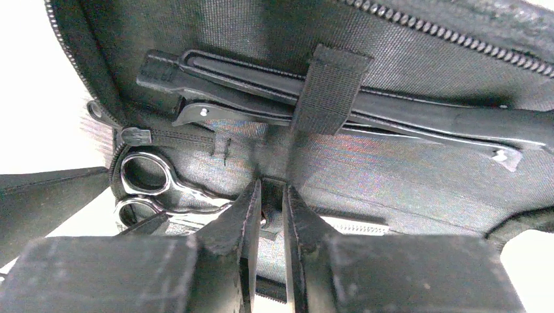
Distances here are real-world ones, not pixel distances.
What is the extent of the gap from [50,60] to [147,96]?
0.047m

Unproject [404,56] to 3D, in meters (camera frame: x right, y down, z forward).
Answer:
(0.042, -0.034, 0.094)

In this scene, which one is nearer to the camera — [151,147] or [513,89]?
[513,89]

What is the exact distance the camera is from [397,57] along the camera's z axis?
3.71 inches

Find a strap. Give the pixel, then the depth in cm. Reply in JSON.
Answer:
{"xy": [326, 85], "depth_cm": 10.0}

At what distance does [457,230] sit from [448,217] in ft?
0.041

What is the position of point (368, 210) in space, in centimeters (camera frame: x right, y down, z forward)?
(4.8, 2.9, 15.1)

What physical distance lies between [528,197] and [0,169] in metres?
0.276

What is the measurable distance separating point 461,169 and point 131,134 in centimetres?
15.0

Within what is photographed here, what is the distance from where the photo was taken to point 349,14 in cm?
8.8

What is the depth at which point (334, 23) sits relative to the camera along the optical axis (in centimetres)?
9.0

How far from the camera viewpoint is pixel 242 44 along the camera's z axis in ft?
0.326

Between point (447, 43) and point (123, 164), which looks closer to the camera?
point (447, 43)

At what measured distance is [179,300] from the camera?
0.111 feet

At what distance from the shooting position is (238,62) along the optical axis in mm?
103

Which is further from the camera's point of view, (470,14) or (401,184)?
(401,184)

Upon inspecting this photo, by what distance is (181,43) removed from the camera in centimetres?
10.2

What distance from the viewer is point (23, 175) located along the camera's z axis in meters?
0.111
